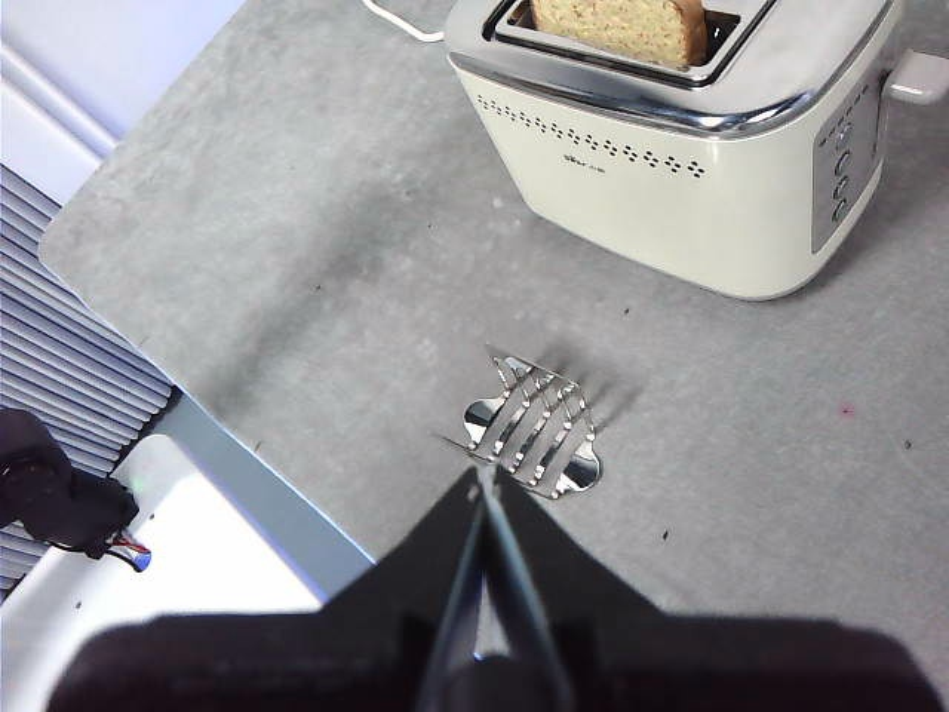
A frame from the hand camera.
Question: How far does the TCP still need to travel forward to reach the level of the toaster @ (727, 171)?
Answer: Approximately 240 millimetres.

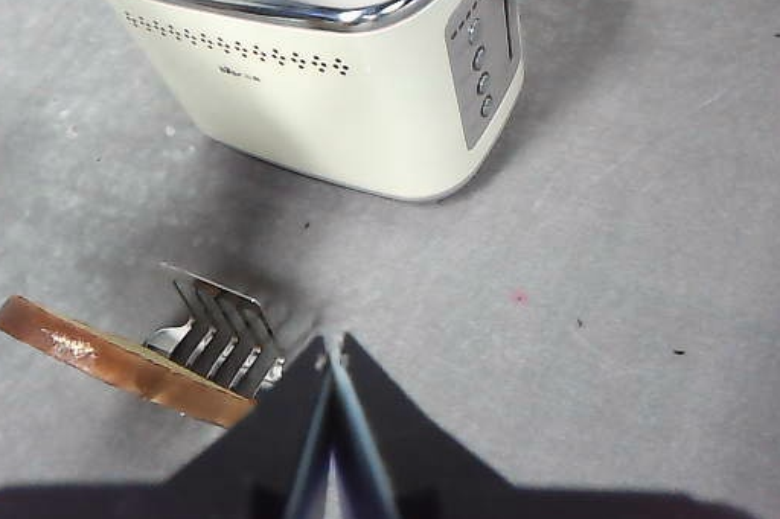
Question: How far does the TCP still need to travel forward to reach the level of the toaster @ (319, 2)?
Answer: Approximately 248 millimetres.

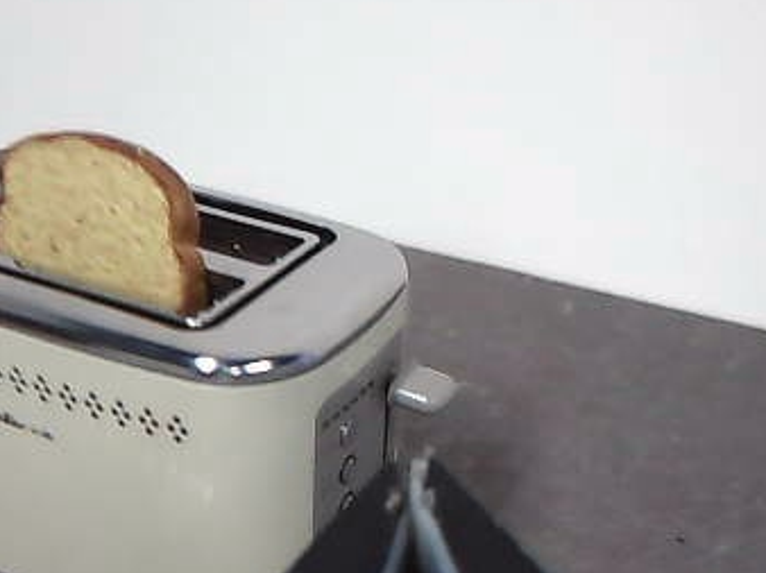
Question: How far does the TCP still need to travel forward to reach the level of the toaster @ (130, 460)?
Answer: Approximately 264 millimetres.

